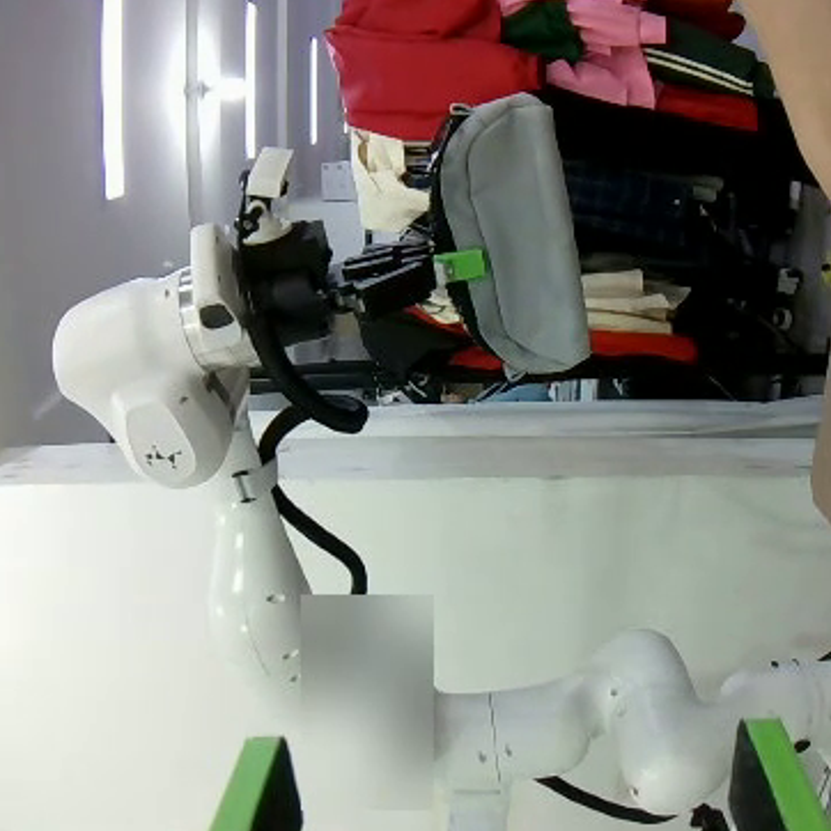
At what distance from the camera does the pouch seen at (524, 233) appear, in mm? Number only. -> 590
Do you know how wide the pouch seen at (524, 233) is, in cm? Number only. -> 8.7
